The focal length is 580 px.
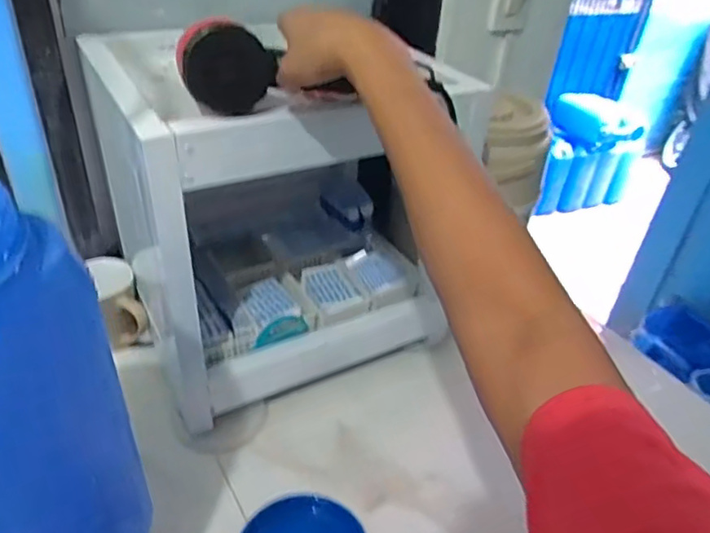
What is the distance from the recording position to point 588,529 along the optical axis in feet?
0.77

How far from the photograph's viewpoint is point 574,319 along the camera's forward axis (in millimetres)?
330

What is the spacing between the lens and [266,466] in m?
0.64

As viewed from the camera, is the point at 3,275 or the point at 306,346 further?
the point at 306,346

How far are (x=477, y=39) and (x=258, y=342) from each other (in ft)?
1.80

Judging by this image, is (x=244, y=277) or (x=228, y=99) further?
(x=244, y=277)

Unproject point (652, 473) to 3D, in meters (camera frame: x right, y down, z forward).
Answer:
(0.119, 0.083, 0.229)

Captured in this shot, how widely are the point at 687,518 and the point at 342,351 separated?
19.52 inches

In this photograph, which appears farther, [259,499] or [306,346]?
[306,346]

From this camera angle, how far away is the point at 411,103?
369 millimetres

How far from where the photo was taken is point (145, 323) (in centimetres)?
69.7

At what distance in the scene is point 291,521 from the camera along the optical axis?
0.55m

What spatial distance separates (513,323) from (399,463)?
1.226 ft

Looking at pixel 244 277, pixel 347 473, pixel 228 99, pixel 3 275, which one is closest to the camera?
pixel 3 275

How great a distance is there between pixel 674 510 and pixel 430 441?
43.6 cm

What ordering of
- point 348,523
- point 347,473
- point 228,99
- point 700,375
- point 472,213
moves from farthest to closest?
point 700,375, point 347,473, point 348,523, point 228,99, point 472,213

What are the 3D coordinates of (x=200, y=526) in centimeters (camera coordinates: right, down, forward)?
(-15.5, 26.0, 57.5)

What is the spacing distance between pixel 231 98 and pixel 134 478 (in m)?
0.30

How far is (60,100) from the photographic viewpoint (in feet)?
2.08

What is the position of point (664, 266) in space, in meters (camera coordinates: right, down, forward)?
(0.883, 0.001, 1.649)

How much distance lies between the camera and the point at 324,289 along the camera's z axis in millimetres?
738

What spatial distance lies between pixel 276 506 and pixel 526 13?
2.514 feet

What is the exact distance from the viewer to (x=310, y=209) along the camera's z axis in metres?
0.85
